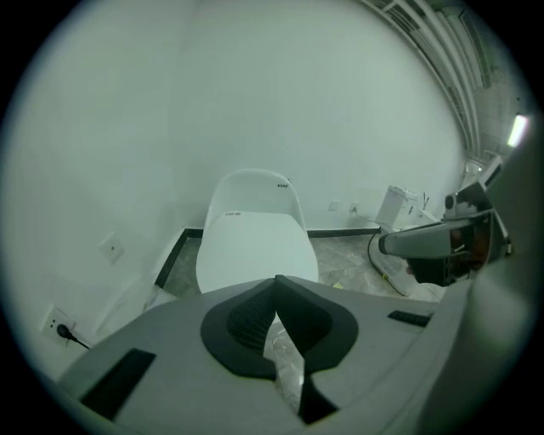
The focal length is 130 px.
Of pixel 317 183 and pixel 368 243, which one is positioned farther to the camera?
pixel 368 243

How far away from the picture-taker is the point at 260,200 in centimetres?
54.2

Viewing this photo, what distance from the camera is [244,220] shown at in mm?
458

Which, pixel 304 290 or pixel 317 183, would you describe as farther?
pixel 317 183

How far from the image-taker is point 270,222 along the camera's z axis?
1.555ft

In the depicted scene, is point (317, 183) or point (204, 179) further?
point (317, 183)

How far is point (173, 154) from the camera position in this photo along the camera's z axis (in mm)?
626

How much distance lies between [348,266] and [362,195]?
0.626 meters

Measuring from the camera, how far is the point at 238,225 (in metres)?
0.430

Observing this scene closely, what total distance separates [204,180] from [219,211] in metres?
0.411

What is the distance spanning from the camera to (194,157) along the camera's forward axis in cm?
66.6

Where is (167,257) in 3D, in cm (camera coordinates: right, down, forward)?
(-62.8, 24.3, 61.9)

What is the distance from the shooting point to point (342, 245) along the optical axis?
1075mm

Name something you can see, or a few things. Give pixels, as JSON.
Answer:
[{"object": "lid", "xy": [253, 247]}]

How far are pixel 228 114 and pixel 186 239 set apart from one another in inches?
35.96

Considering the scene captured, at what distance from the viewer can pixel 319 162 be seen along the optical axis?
2.650 feet

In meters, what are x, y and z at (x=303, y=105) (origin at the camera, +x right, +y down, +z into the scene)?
(0.185, -0.675, 0.617)

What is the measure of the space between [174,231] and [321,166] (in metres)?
1.112
